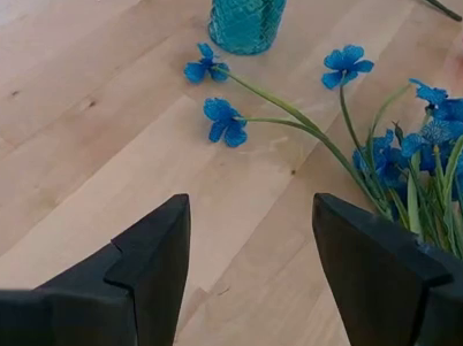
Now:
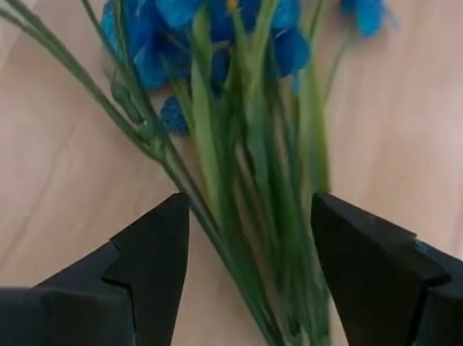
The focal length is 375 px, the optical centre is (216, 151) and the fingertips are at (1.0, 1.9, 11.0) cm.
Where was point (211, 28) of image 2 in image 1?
[420, 162]
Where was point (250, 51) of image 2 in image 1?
[444, 174]
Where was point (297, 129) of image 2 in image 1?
out of view
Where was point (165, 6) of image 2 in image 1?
[402, 147]
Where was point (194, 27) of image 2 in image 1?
[412, 159]
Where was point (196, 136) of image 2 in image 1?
[408, 219]
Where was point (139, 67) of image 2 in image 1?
[378, 176]
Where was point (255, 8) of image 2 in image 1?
[447, 155]
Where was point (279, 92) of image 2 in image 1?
[460, 200]
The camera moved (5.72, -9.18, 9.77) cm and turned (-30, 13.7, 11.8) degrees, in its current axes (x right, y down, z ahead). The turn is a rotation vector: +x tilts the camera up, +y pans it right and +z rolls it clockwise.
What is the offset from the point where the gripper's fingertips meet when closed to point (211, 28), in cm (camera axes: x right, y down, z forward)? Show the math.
Same point in image 1: (420, 162)
Lens distortion: small
Corrected for the turn = (420, 162) rotated by (30, -13.7, -11.8) degrees = (313, -79)
Disparity in y = -79 - 28 = -107 px
Pixels from centre = -79 - 151 = -230 px
Depth = (focal length × move down - pixels from centre × move ahead) / disparity = (375 × (-9.18) - (-230) × 9.77) / (-107) = (-3442.5 - (-2247.1)) / (-107) = -1195.4 / (-107) = 11.2 cm
Right of the camera = (x - centre x) × depth / focal length = (211 - 216) × 11.2 / 375 = -0.1 cm
Down from the camera = (y - centre y) × depth / focal length = (28 - 151) × 11.2 / 375 = -3.7 cm
From the fingertips = (right, down, depth) - fingertips = (-0.1, -3.7, 11.2) - (1.0, 1.9, 11.0) = (-1.1, -5.6, 0.2) cm
Is that point where the fingertips would close? no
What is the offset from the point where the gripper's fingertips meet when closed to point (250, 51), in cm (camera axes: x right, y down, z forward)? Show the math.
Same point in image 1: (444, 174)
Lens distortion: small
Corrected for the turn = (444, 174) rotated by (30, -13.7, -11.8) degrees = (335, -68)
Disparity in y = -68 - 51 = -119 px
Pixels from centre = -68 - 151 = -219 px
Depth = (focal length × move down - pixels from centre × move ahead) / disparity = (375 × (-9.18) - (-219) × 9.77) / (-119) = (-3442.5 - (-2139.63)) / (-119) = -1302.87 / (-119) = 10.9 cm
Right of the camera = (x - centre x) × depth / focal length = (250 - 216) × 10.9 / 375 = 1.0 cm
Down from the camera = (y - centre y) × depth / focal length = (51 - 151) × 10.9 / 375 = -2.9 cm
From the fingertips = (right, down, depth) - fingertips = (1.0, -2.9, 10.9) - (1.0, 1.9, 11.0) = (0.0, -4.8, -0.1) cm
Is that point where the fingertips would close? no
